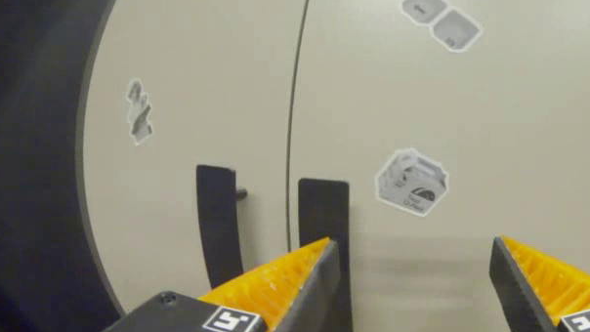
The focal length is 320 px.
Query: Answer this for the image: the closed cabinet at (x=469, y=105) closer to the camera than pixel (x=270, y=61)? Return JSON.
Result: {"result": true}
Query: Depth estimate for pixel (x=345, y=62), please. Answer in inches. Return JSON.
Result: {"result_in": 8}
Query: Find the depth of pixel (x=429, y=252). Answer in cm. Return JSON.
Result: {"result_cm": 19}
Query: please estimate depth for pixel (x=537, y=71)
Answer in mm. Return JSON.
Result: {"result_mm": 155}
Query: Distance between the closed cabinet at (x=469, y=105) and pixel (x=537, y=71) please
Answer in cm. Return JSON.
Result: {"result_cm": 6}
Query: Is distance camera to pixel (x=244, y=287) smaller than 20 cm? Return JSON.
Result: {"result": true}
